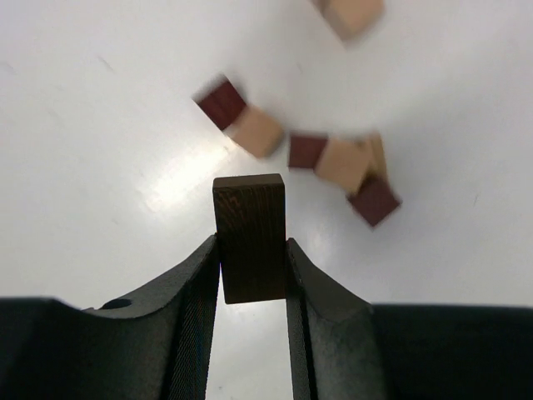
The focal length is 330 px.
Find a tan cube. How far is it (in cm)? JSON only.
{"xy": [348, 17], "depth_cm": 21.3}
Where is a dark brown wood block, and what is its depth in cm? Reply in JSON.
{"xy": [248, 202], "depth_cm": 13.4}
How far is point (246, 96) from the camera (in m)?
0.257
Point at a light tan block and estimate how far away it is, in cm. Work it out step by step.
Pixel: (260, 133)
Endpoints: (237, 119), (276, 146)
Size in pixels = sqrt((276 - 237)**2 + (146 - 119)**2) = 47 px
Real size ~ 3.5 cm
Distance from the camera = focal length * real size / size in pixels = 330 * 3.5 / 47 = 24.6 cm
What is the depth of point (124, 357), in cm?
4.0
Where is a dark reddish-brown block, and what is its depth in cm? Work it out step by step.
Pixel: (375, 202)
Endpoints: (359, 213), (389, 186)
Size in pixels = sqrt((389 - 359)**2 + (213 - 186)**2) = 40 px
Real size ~ 2.9 cm
Distance from the camera = focal length * real size / size in pixels = 330 * 2.9 / 40 = 23.9 cm
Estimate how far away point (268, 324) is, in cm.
28.7
